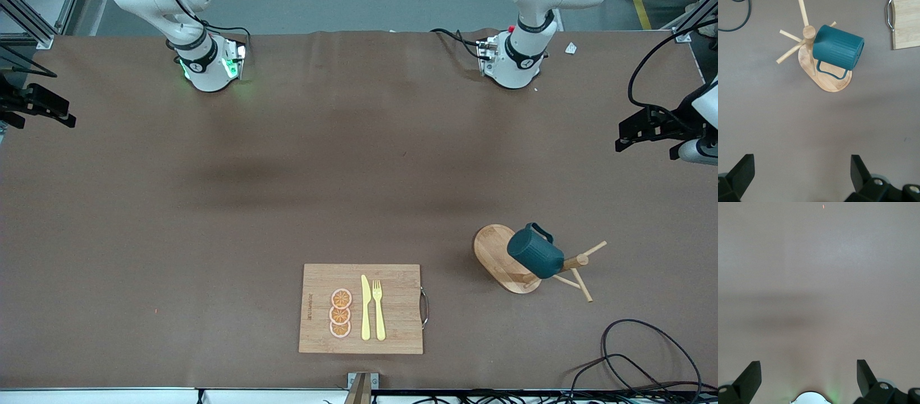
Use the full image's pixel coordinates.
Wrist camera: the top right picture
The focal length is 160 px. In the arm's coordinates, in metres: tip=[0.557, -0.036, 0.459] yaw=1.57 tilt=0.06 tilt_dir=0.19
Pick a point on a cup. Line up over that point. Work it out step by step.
Cup: at (839, 46)
Where the gripper would land: (808, 100)
Offset right in the image ≈ 0.072 m
Offset up in the image ≈ 0.151 m
Image right, in the arm's axes = (cos(yaw), sin(yaw)) = (cos(1.57), sin(1.57)) = (0.001, 1.000)
Image up, in the arm's axes = (-sin(yaw), cos(yaw)) = (-1.000, 0.001)
Move = offset right * image right + offset up * image up = 0.072 * (0.001, 1.000) + 0.151 * (-1.000, 0.001) = (-0.151, 0.072) m
Target = tip + move = (0.557, -0.036) + (-0.151, 0.072) = (0.406, 0.036) m
Distance to move = sqrt((-0.151)^2 + 0.072^2) = 0.167 m
Lined up already (within 0.02 m)? 0.167 >= 0.02, so no
